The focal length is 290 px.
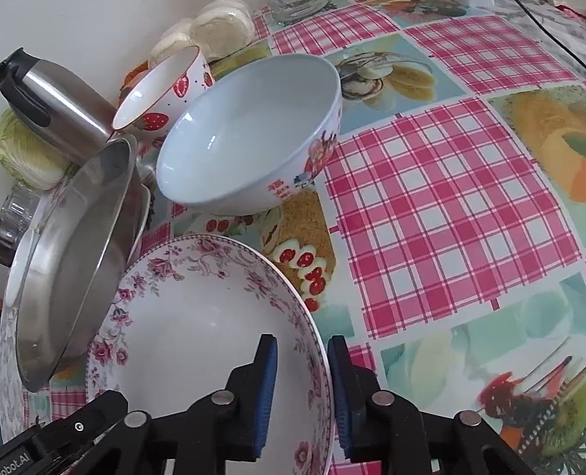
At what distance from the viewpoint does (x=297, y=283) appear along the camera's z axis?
5.89 inches

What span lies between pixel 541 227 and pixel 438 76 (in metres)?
0.13

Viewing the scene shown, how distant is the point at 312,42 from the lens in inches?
9.98

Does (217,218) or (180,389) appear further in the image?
(217,218)

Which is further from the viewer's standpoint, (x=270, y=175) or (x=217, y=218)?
(x=217, y=218)

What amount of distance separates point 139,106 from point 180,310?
23.9 cm

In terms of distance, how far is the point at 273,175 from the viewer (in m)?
0.11

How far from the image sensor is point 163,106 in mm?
206

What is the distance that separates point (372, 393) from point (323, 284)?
0.07 metres

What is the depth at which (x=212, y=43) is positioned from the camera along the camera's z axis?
0.30 meters

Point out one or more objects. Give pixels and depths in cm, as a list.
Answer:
- white bowl (247,133): 18.1 cm
- floral plate (200,359): 15.0 cm
- strawberry bowl (167,91): 19.8 cm

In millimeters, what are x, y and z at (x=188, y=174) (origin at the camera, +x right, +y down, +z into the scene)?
(-64, -40, 168)

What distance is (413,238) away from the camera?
13.4cm

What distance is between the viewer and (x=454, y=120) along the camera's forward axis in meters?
0.15

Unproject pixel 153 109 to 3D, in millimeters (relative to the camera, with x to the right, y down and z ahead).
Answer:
(-114, -108, 202)

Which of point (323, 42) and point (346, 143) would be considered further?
point (323, 42)

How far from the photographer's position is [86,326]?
0.13 metres

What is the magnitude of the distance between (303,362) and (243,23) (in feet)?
1.22
